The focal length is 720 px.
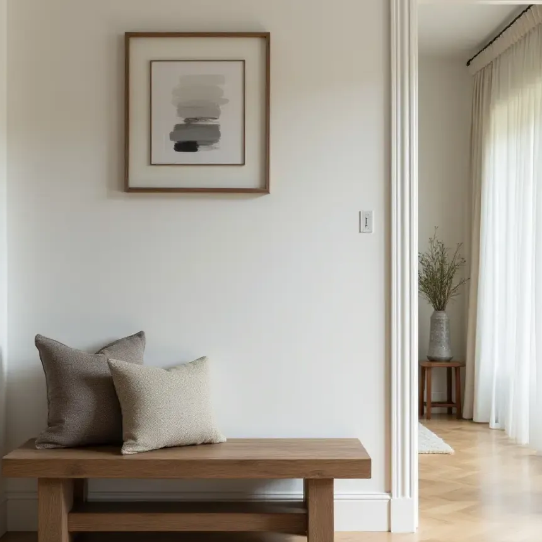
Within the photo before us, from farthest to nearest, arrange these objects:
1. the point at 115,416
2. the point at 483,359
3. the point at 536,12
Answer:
the point at 483,359 → the point at 536,12 → the point at 115,416

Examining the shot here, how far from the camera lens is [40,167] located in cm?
300

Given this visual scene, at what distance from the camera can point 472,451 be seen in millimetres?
4341

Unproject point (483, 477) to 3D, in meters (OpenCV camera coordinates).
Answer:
(1.10, 1.08, 3.77)

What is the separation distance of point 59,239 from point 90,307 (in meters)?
0.31

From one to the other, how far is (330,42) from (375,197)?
0.67 m

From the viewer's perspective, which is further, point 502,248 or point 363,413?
point 502,248

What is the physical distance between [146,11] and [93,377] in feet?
4.99

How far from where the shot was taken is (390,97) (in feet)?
9.82

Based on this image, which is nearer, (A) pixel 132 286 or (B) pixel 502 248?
(A) pixel 132 286

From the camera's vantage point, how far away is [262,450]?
2.74 meters

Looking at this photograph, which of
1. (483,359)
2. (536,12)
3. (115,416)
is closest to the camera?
(115,416)

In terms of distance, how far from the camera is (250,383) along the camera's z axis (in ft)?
9.92

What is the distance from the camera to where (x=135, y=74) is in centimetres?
298

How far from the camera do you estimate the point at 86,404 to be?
109 inches

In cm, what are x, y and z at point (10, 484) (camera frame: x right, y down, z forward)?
(-109, 89, 300)

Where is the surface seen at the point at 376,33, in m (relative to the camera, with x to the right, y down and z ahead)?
(0.44, -0.99, 3.00)

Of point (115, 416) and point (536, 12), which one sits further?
point (536, 12)

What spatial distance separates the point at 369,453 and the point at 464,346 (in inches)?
117

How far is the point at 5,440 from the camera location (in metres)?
2.98

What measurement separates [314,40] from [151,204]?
0.97 metres

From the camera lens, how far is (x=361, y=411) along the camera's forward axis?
3.02 m

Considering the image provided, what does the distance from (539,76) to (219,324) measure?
2.66 m
